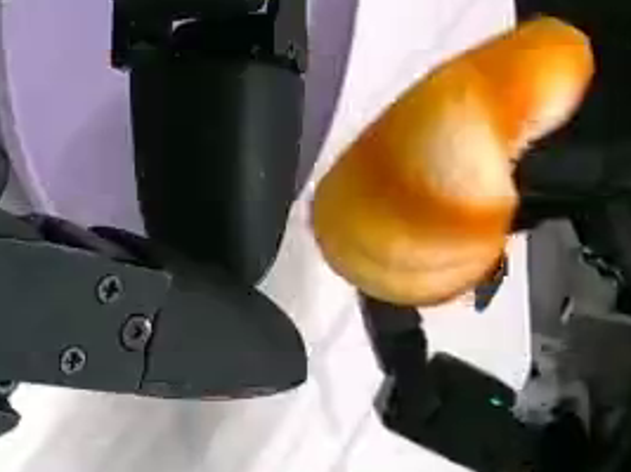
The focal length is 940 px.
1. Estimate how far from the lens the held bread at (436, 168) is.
about 22.4 cm
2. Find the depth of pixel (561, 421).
about 30.4 cm
